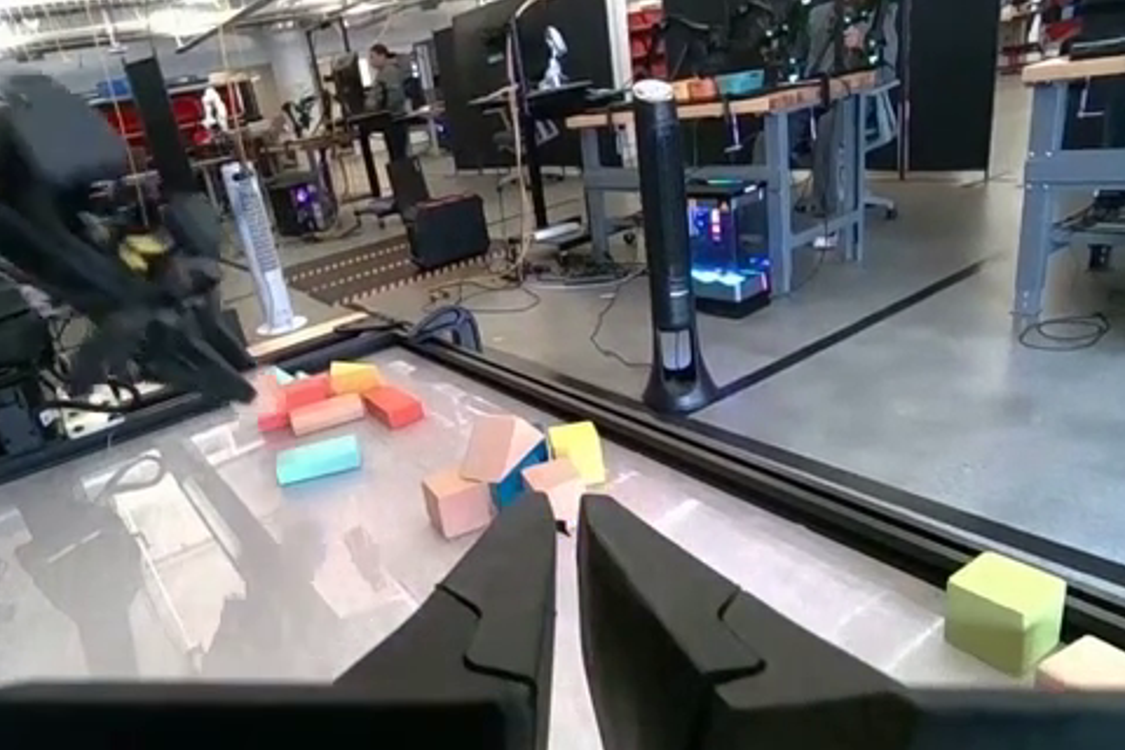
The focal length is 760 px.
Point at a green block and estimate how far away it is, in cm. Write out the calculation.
Pixel: (1006, 598)
Edge pixels: (983, 660), (1023, 562)
Apparent size = √((1023 − 983)² + (660 − 562)²) = 106 px
Actual size ≈ 4.3 cm
Depth = focal length × actual size ÷ apparent size = 760 × 4.3 ÷ 106 = 30.8 cm
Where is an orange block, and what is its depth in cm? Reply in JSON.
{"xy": [392, 404], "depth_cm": 63.4}
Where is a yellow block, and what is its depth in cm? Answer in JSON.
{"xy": [573, 439], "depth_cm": 47.8}
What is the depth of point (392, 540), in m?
0.462
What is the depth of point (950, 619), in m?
0.310
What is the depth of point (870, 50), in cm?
361.9
